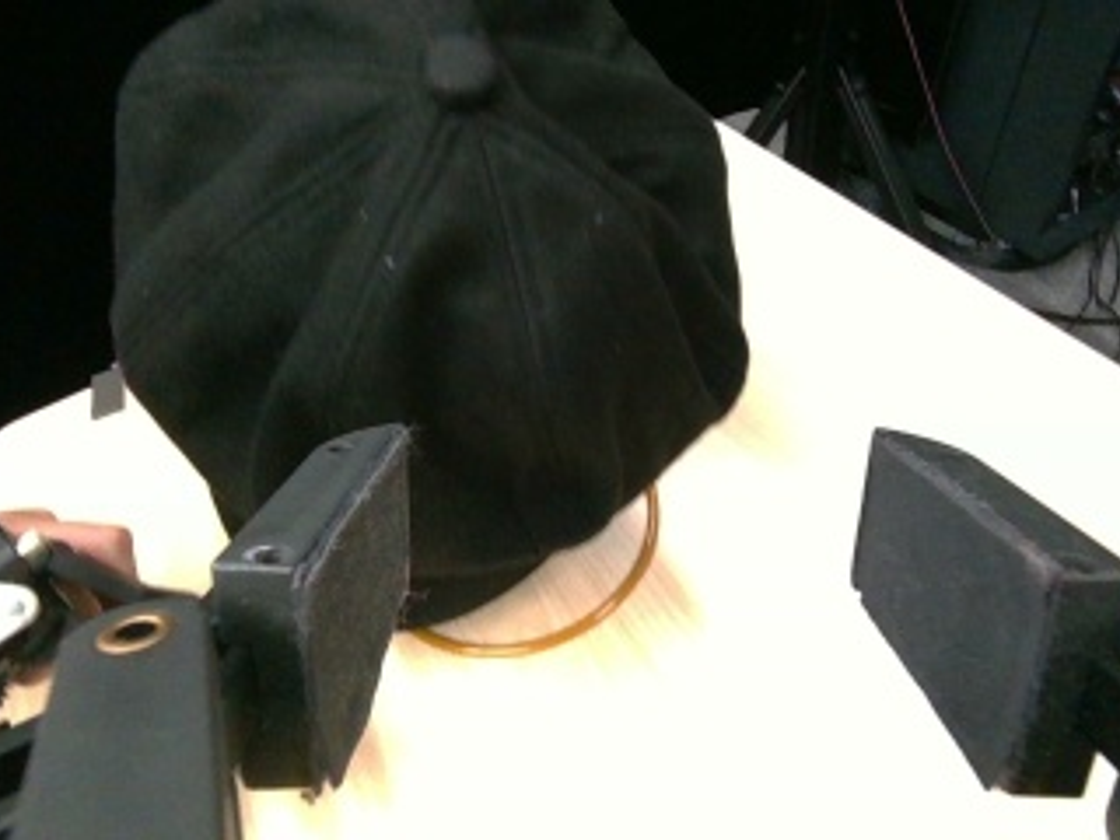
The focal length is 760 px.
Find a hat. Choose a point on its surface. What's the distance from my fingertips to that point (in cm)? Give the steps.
Where the fingertips would meet: pixel (618, 464), depth: about 11.2 cm
Hat: pixel (428, 253), depth: about 19.6 cm
Ahead = object depth - fingertip depth = 19.6 - 11.2 = 8.4 cm
Right of the fingertips: about -4.2 cm
Down from the fingertips: about -4.9 cm
Total distance = sqrt(ahead^2 + right^2 + down^2) = sqrt(8.4^2 + (-4.2)^2 + (-4.9)^2) = 10.6 cm
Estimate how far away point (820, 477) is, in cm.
40.4
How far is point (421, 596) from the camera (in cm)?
32.5
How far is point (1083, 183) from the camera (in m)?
1.302
